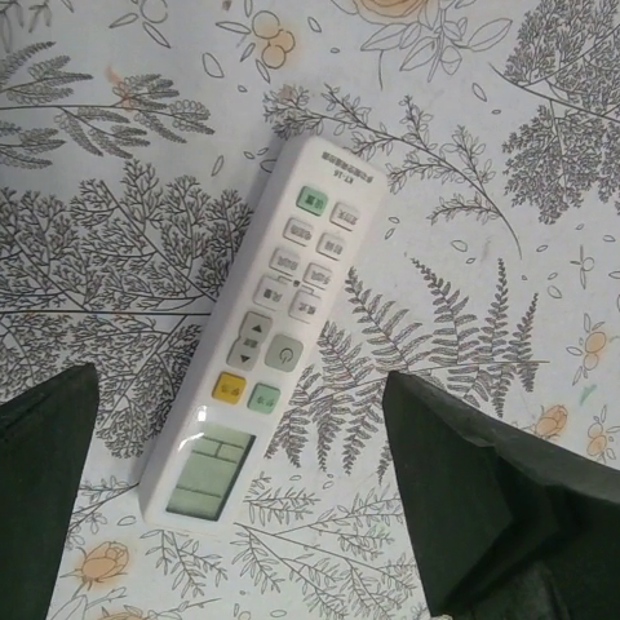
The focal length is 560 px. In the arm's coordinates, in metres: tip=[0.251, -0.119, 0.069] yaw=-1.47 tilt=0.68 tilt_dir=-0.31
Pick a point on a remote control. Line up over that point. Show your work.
Remote control: pixel (266, 323)
Going straight down, the gripper lands at: (191, 326)
Gap right in the picture ≈ 0.022 m
Gap up in the picture ≈ 0.004 m
Picture right, in the arm's axes = (cos(yaw), sin(yaw)) = (cos(-1.47), sin(-1.47)) = (0.101, -0.995)
Picture up, in the arm's axes = (-sin(yaw), cos(yaw)) = (0.995, 0.101)
Move = gap right · picture right + gap up · picture up = 0.022 · (0.101, -0.995) + 0.004 · (0.995, 0.101) = (0.006, -0.021) m
New position = tip + move = (0.251, -0.119) + (0.006, -0.021) = (0.257, -0.140) m
Length of the move = √(0.006² + (-0.021)²) = 0.022 m
Lined up before the move (within 0.02 m)? 0.022 ≥ 0.02, so no
